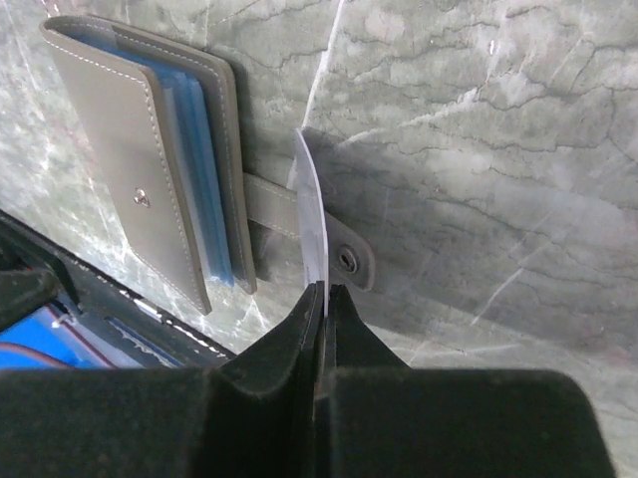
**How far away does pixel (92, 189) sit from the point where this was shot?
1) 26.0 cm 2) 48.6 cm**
1)

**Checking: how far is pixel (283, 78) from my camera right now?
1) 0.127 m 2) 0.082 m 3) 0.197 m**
1)

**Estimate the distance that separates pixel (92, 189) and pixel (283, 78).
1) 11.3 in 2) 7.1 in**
2)

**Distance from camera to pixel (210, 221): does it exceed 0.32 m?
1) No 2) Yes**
1)

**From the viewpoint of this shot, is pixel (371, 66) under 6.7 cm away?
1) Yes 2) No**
2)

